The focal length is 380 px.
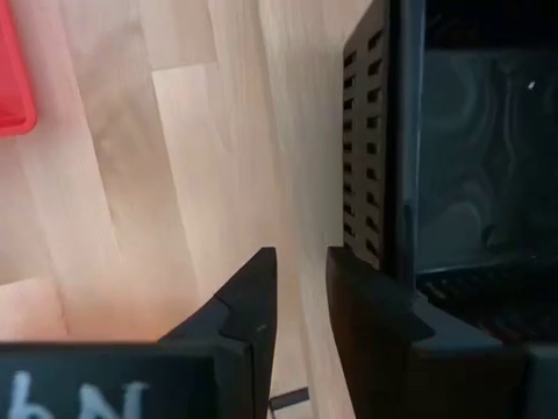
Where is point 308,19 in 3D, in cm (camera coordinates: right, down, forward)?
(2.1, -13.7, 27.2)

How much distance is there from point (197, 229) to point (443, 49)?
0.218 m

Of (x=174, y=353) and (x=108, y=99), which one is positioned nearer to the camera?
(x=174, y=353)

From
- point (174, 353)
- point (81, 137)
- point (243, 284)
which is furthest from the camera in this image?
point (81, 137)

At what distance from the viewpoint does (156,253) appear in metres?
0.266

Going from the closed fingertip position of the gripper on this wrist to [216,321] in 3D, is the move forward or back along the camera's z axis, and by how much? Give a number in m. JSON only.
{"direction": "back", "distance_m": 0.044}

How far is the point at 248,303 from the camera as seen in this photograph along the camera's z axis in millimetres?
74

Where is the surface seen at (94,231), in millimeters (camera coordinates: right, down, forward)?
(-127, 15, 251)

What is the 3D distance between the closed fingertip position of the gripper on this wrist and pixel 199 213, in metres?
0.168

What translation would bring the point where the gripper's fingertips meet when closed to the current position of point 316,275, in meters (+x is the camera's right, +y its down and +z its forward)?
(0.024, 0.031, 0.179)

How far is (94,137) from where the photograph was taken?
0.236m

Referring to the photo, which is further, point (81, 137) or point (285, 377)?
point (285, 377)

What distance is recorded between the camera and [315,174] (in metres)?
0.281

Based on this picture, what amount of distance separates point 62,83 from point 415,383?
254 mm

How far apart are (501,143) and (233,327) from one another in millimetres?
305

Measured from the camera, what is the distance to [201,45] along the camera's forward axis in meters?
0.250

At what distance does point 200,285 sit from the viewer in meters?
0.280

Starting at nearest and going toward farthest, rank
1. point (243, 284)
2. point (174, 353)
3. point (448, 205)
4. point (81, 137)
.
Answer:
point (174, 353) < point (243, 284) < point (81, 137) < point (448, 205)

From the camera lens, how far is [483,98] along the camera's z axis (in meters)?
0.288

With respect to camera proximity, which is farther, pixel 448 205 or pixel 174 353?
pixel 448 205

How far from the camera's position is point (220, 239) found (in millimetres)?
271

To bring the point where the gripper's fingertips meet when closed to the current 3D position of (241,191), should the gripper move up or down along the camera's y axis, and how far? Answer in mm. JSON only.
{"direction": "up", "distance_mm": 32}

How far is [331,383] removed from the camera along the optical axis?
30.6 centimetres

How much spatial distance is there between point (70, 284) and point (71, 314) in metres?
0.023

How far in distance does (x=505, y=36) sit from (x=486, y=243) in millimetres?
156

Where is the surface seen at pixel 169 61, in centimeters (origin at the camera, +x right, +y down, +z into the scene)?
(-7.3, -9.8, 24.5)

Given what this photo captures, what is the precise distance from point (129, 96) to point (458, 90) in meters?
0.233
